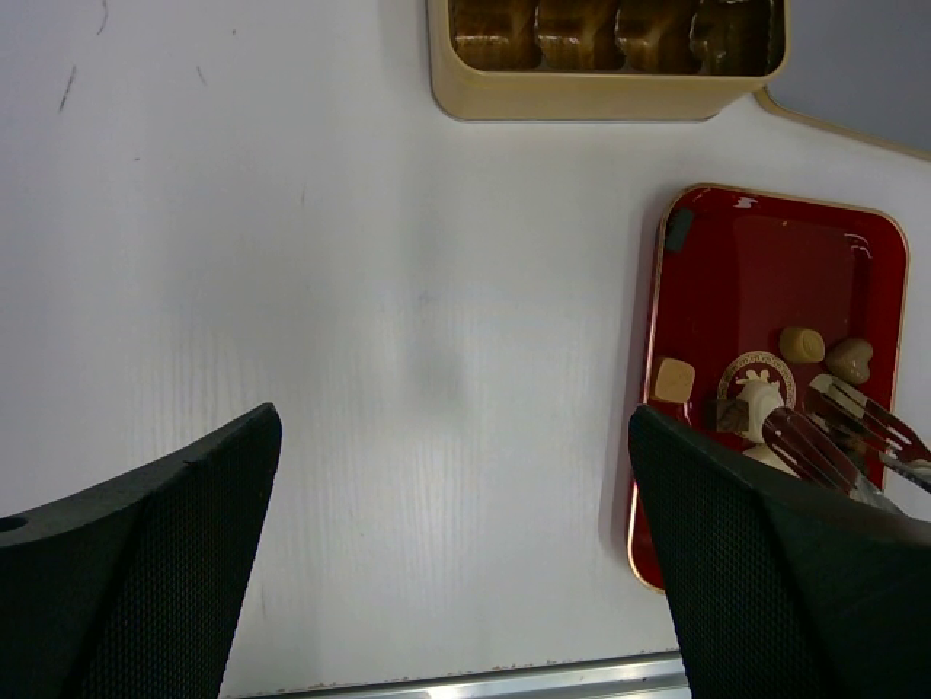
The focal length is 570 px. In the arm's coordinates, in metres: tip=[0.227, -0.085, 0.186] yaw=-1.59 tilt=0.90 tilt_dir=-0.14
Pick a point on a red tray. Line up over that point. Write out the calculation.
Red tray: at (767, 262)
Where the gripper would land: (407, 390)
Offset right in the picture ≈ 0.223 m
Offset up in the picture ≈ 0.078 m
Picture right, in the arm's axes = (cos(yaw), sin(yaw)) = (cos(-1.59), sin(-1.59)) = (-0.019, -1.000)
Picture up, in the arm's axes = (-sin(yaw), cos(yaw)) = (1.000, -0.019)
Move = offset right · picture right + offset up · picture up = 0.223 · (-0.019, -1.000) + 0.078 · (1.000, -0.019) = (0.074, -0.224) m
Goal = tip + move = (0.227, -0.085) + (0.074, -0.224) = (0.301, -0.309) m
Length of the move = √(0.074² + (-0.224)²) = 0.236 m
Lined up to begin with (within 0.02 m)? 0.236 ≥ 0.02, so no
